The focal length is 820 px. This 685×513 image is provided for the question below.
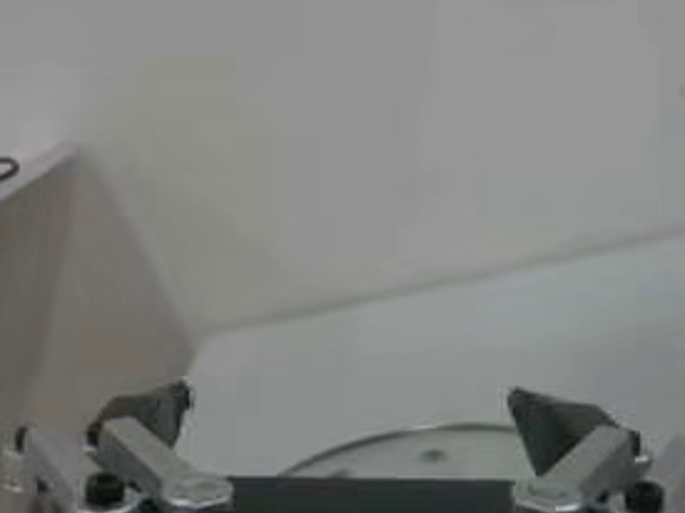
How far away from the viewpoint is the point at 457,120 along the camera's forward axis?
0.67 m

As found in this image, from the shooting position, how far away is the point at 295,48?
0.66 m

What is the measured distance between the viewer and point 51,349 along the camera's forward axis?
780mm

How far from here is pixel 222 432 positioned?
59.1 centimetres

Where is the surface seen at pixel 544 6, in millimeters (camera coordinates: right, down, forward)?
(158, -196, 633)

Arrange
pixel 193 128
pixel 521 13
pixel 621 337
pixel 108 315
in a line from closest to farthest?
pixel 621 337, pixel 521 13, pixel 193 128, pixel 108 315

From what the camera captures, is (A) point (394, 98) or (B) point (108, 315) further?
(B) point (108, 315)

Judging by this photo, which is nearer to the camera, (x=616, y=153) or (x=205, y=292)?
(x=616, y=153)

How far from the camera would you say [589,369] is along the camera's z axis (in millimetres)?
530

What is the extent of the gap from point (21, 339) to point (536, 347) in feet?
1.60

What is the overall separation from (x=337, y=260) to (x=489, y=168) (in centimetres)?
15.3

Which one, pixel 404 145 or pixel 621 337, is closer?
pixel 621 337

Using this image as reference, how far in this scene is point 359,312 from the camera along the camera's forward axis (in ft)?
2.32

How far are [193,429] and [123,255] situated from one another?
0.20 metres

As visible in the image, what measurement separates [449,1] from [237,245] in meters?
0.28

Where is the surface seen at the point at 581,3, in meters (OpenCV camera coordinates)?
(0.186, -0.197, 0.629)

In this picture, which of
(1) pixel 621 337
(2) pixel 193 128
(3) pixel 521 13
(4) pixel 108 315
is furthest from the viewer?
(4) pixel 108 315

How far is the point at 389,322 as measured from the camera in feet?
2.20

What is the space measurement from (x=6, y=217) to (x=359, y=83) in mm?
346

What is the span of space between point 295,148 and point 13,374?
1.186 feet

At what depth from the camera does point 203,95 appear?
68.4cm

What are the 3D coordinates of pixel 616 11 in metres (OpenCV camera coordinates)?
(0.212, -0.190, 0.629)

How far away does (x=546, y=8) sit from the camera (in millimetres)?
633
